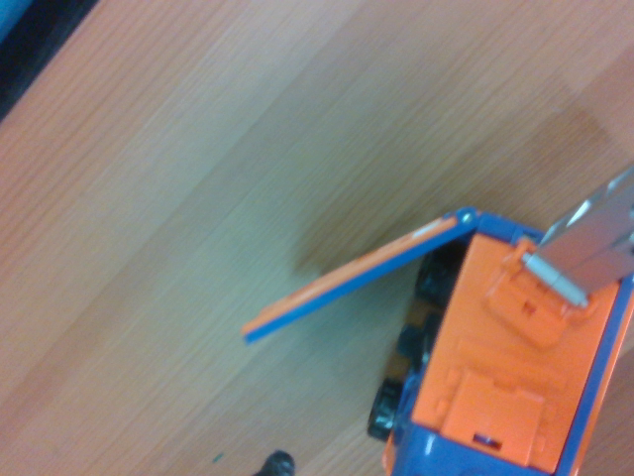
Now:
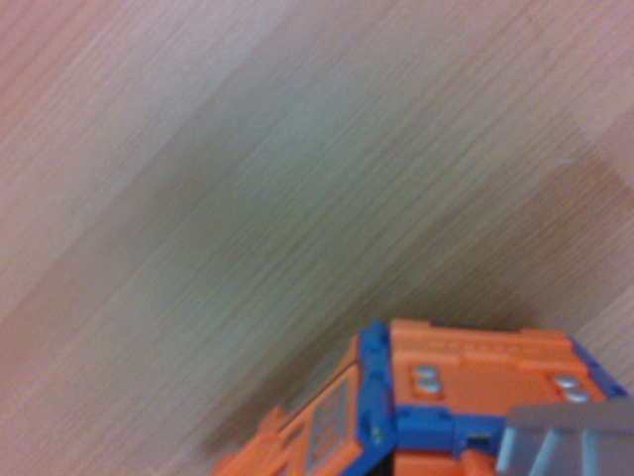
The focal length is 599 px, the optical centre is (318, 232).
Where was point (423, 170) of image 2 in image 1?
[453, 118]
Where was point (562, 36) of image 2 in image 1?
[555, 16]
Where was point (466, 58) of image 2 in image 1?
[484, 34]
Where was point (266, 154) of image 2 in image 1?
[339, 109]
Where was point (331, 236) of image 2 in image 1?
[385, 168]
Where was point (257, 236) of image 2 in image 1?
[331, 169]
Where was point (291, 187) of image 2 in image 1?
[356, 133]
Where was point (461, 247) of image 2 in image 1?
[481, 175]
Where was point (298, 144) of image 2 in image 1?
[361, 101]
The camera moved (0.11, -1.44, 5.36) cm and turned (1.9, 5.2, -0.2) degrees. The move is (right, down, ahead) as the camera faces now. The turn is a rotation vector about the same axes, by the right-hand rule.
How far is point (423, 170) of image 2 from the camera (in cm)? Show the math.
In image 1: (453, 118)
Lens distortion: small
With the camera's turn undone = (453, 118) rotated by (-1.9, -5.2, 0.2) degrees = (397, 140)
Parallax in y = 140 - 170 = -30 px
Pixels from centre = 140 - 232 = -92 px
Depth = (focal length × move down - pixels from centre × move ahead) / parallax = (599 × (-1.44) - (-92) × 5.36) / (-30) = (-862.56 - (-493.12)) / (-30) = -369.44 / (-30) = 12.3 cm
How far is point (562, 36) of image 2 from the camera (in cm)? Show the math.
In image 1: (555, 16)
Lens distortion: small
With the camera's turn undone = (555, 16) rotated by (-1.9, -5.2, 0.2) degrees = (493, 45)
Parallax in x = 493 - 562 = -69 px
Pixels from centre = 493 - 318 = 175 px
Depth = (focal length × move right - pixels from centre × move ahead) / parallax = (599 × 0.11 - 175 × 5.36) / (-69) = (65.89 - 938) / (-69) = -872.11 / (-69) = 12.6 cm
